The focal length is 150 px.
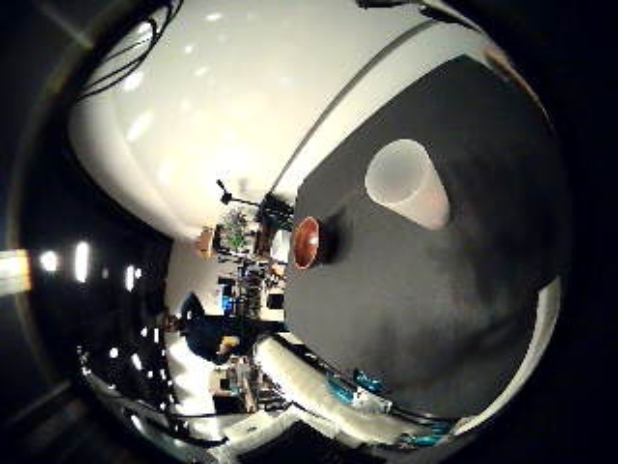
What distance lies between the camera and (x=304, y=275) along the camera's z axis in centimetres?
65.4

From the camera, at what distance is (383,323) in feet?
0.920

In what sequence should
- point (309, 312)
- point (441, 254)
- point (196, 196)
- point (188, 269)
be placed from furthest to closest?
point (188, 269) → point (196, 196) → point (309, 312) → point (441, 254)

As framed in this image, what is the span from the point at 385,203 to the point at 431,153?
255 mm

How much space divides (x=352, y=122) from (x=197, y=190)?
145.7 centimetres

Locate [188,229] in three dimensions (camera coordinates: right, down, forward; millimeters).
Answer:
(-2732, -1, 2752)

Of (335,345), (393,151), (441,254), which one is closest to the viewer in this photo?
(393,151)

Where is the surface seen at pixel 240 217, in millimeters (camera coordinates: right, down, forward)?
(-724, -121, 1462)

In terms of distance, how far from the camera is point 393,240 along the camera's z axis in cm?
32.5

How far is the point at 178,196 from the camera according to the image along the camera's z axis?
4.420ft

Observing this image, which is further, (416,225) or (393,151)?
(416,225)

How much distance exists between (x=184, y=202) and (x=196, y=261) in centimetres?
450.6

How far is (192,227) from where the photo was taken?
2.572 metres

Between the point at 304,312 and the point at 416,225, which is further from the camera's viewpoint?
the point at 304,312

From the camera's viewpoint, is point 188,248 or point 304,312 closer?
point 304,312

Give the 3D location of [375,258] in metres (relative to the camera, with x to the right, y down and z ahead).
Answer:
(0.169, 0.074, 0.359)

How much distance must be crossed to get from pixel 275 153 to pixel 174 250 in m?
6.295

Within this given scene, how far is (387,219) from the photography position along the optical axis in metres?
0.354

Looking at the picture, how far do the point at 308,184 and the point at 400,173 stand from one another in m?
0.760

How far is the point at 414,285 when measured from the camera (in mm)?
249

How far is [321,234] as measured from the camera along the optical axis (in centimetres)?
45.8

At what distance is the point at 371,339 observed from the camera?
0.289 m

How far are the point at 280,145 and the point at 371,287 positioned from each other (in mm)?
783
